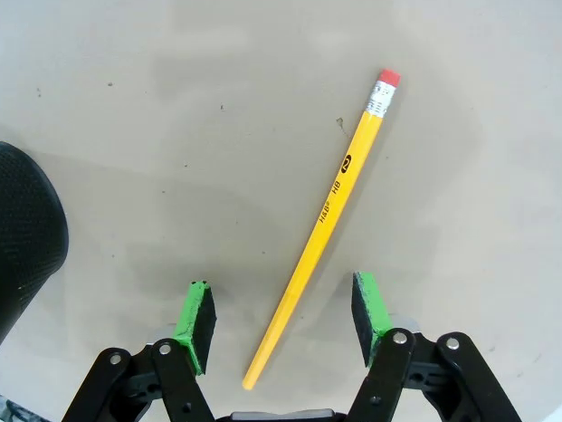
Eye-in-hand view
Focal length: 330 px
The yellow pencil at (337, 197) lies at a distance from pixel (298, 321) of about 2.9 inches.
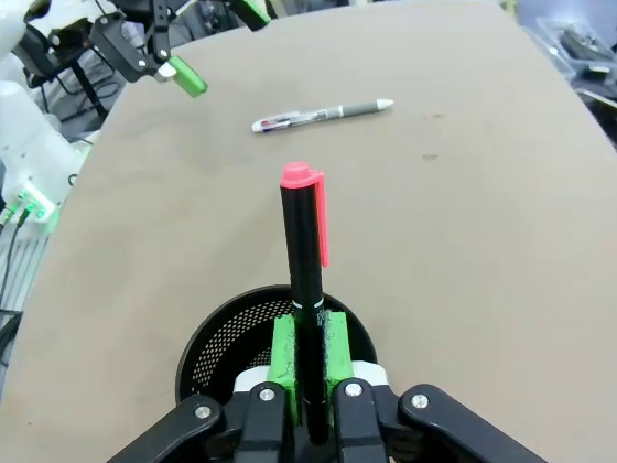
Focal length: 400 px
Pixel (40, 232) lies at a distance from pixel (561, 43) of about 89.5 inches.
